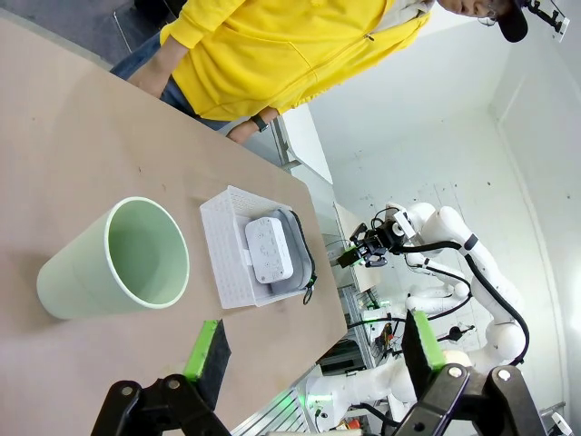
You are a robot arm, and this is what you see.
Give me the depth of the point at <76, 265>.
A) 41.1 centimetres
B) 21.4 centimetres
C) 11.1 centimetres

B

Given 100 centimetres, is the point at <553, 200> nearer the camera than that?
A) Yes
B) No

B

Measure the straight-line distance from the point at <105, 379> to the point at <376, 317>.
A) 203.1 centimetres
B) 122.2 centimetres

A

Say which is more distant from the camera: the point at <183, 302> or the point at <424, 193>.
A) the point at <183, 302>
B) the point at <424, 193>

B

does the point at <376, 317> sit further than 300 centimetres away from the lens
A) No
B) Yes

A

